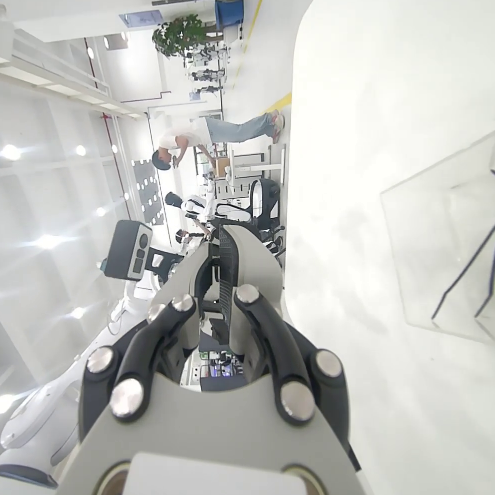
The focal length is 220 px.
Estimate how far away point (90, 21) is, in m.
3.973
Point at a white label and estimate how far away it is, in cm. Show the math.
Location: (165, 488)
Endpoints: (124, 487), (305, 487)
Apparent size = 305 - 124 = 181 px
Actual size ≈ 3.5 cm
Distance from the camera = focal length * actual size / apparent size = 220 * 3.5 / 181 = 4.3 cm
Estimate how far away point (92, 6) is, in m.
3.814
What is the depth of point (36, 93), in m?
3.945
